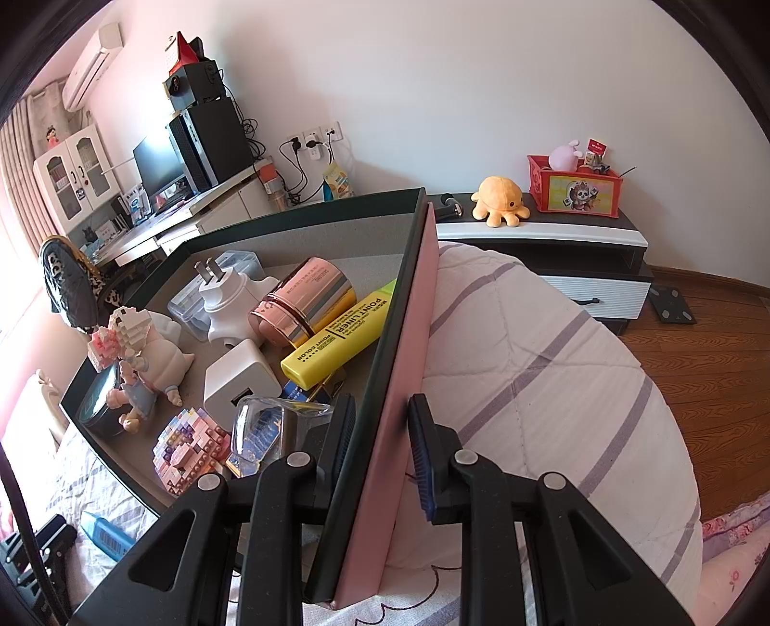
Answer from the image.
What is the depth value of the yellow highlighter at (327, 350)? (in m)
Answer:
0.140 m
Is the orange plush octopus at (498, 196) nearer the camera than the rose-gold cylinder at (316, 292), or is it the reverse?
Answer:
the rose-gold cylinder
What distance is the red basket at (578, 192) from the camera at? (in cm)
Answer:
75.2 cm
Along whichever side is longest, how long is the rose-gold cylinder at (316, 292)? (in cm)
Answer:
5.8 cm
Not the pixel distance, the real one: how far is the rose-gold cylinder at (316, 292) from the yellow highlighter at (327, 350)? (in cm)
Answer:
3.8 cm
